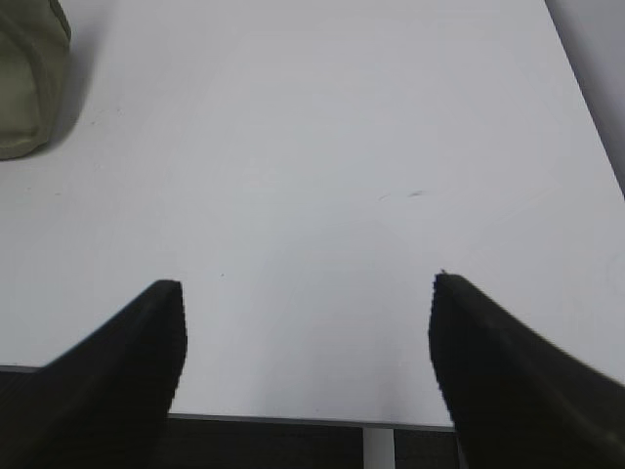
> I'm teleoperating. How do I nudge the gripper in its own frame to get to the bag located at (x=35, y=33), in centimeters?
Go 20.6cm to the left, 4.8cm up and 30.3cm forward.
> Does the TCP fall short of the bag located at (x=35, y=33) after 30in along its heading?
No
